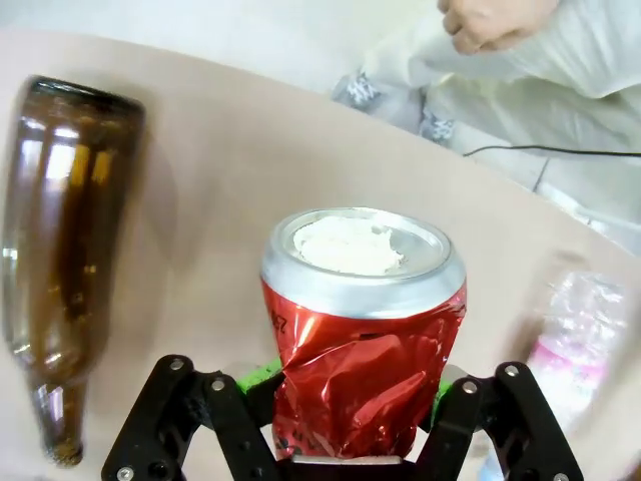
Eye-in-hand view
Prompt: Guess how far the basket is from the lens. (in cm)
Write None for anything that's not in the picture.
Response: None

Prompt: What depth does the camera see the red can at in cm? Write None for anything that's not in the picture.
Response: 9.5

